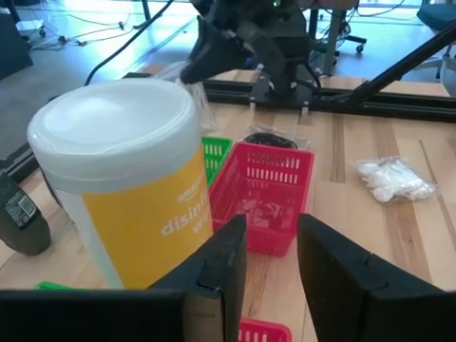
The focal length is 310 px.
Q1. What direction should the gripper shift laterally to get closer to the green tray located at 218,145?
a: left
b: right
A1. a

Q2. Relative to the green tray located at 218,145, where is the red tray located at 259,189 along the camera's left/right, up/down and forward/back axes?
a: left by 0.062m; down by 0.065m; forward by 0.002m
b: left by 0.062m; up by 0.065m; forward by 0.002m
c: right by 0.062m; down by 0.065m; forward by 0.002m
d: right by 0.062m; up by 0.065m; forward by 0.002m
A2. c

